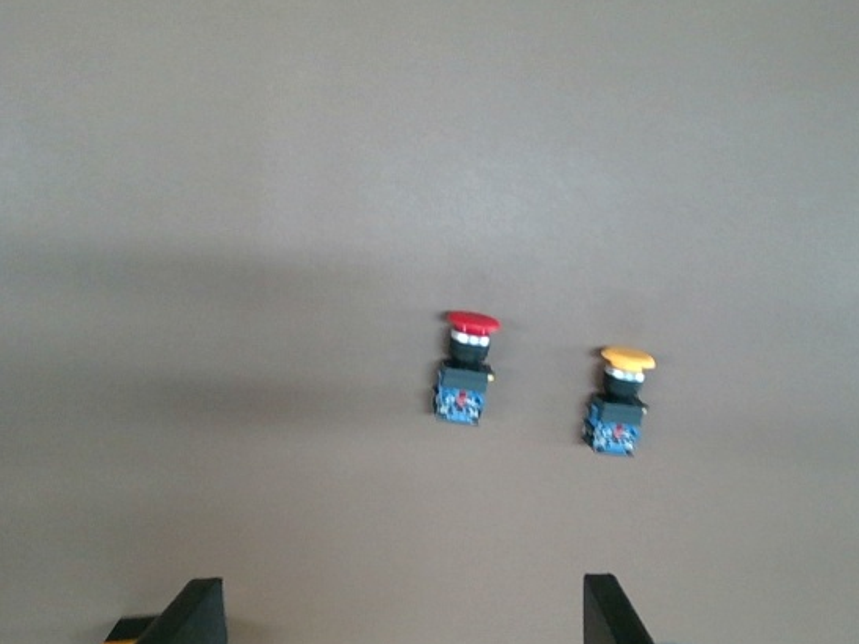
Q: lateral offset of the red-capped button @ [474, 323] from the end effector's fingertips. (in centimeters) 3.4 to the right
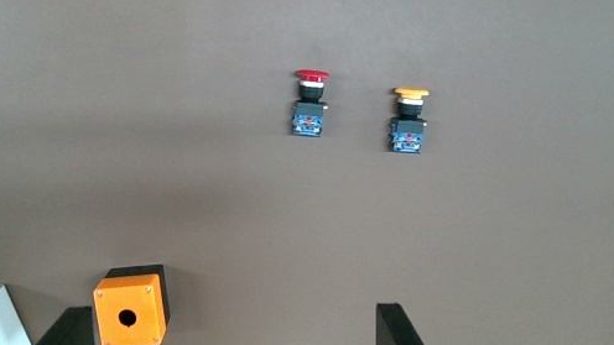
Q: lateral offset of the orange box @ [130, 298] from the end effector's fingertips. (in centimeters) 14.6 to the left
